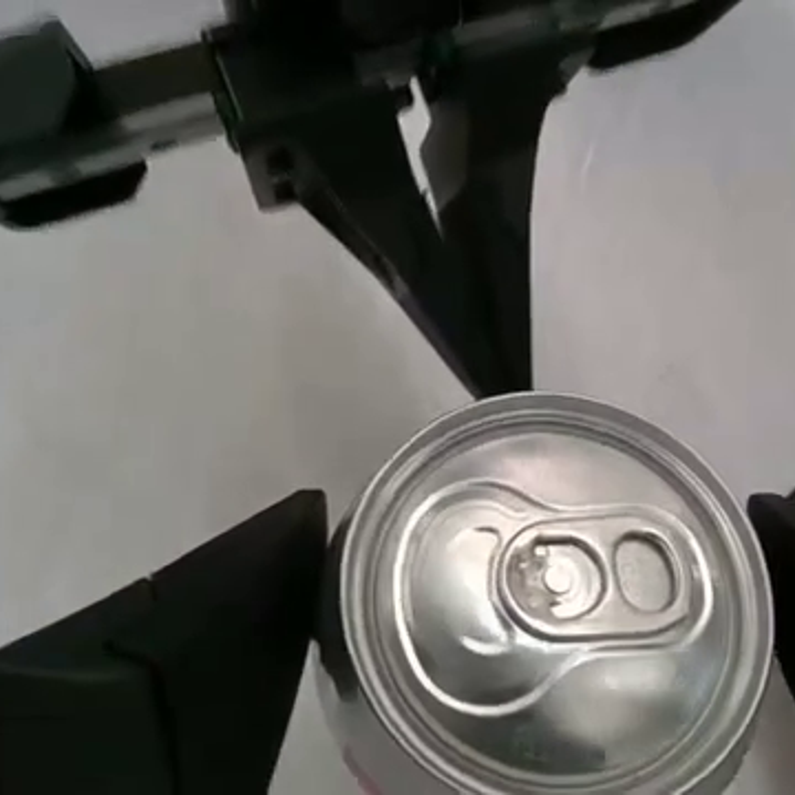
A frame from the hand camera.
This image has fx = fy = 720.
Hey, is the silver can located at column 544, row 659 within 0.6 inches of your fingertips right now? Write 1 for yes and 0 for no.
0

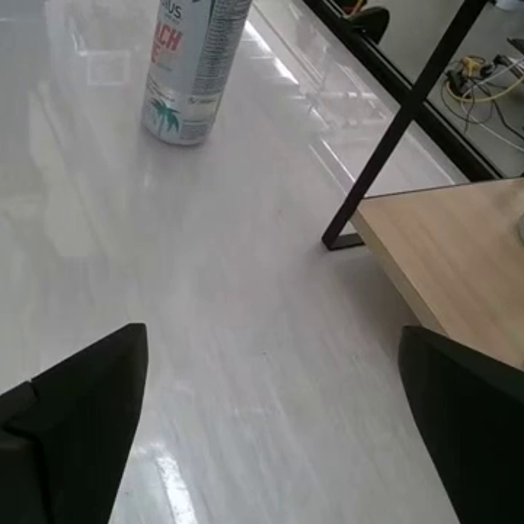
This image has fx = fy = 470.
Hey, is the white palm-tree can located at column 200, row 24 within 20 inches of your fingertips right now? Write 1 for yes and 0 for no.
1

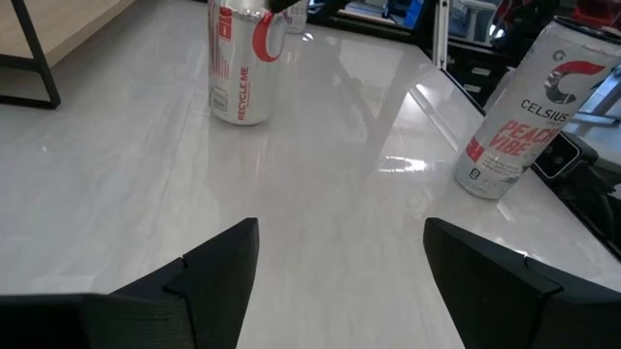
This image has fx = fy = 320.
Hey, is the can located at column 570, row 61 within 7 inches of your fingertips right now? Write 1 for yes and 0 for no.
0

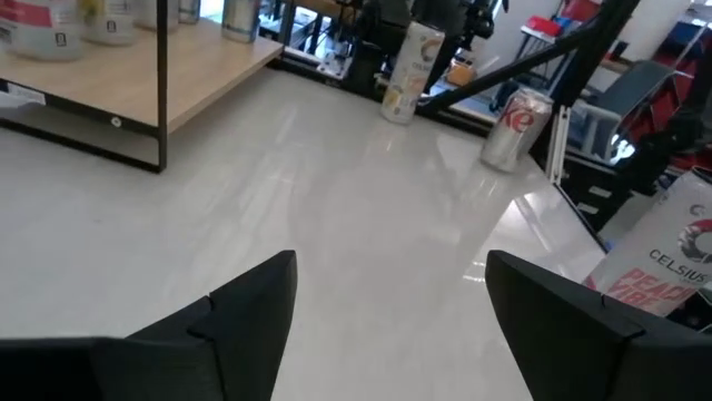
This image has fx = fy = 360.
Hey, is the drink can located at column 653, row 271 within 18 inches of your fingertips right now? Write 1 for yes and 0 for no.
1

